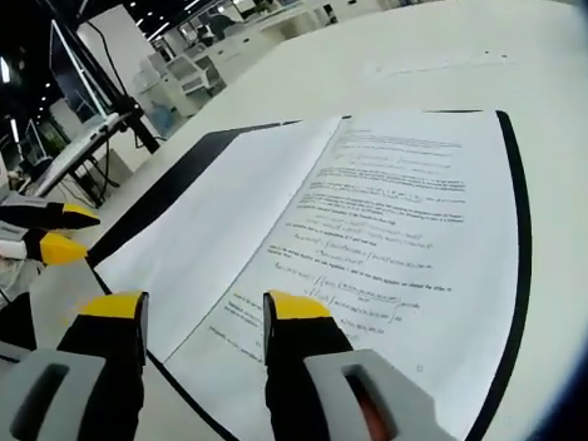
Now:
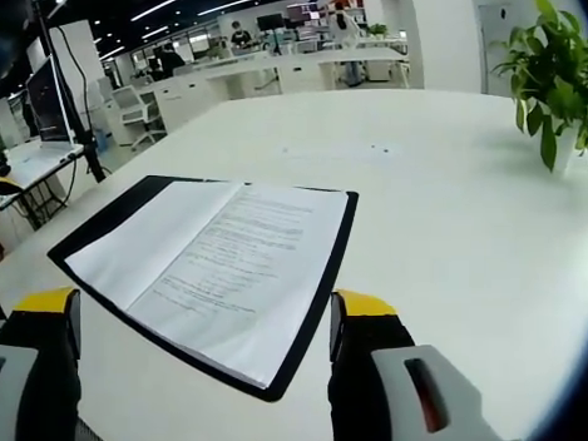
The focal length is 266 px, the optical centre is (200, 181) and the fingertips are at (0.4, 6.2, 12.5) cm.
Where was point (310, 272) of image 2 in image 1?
[500, 247]
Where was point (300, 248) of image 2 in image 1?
[469, 214]
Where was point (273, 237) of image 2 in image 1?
[419, 199]
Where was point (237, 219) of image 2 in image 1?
[348, 174]
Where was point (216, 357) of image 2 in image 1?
out of view
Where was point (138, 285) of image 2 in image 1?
[204, 296]
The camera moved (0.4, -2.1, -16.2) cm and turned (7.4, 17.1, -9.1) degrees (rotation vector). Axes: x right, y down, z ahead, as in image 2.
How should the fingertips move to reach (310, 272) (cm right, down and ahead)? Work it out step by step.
Match in image 1: (500, 247)
Lens distortion: too large to triangulate
Depth by eye ~ 26.2 cm
Right of the camera ~ 12.0 cm
Down from the camera ~ 10.0 cm
From the fingertips = (right, down, depth) - fingertips = (12.0, 10.0, 26.2) - (0.4, 6.2, 12.5) = (11.6, 3.8, 13.7) cm
Between the fingers? no
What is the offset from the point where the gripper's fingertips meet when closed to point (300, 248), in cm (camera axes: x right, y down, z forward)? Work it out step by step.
Match in image 1: (469, 214)
Lens distortion: too large to triangulate
Depth by eye ~ 29.9 cm
Right of the camera ~ 12.0 cm
Down from the camera ~ 8.2 cm
From the fingertips = (right, down, depth) - fingertips = (12.0, 8.2, 29.9) - (0.4, 6.2, 12.5) = (11.6, 2.0, 17.4) cm
Between the fingers? no
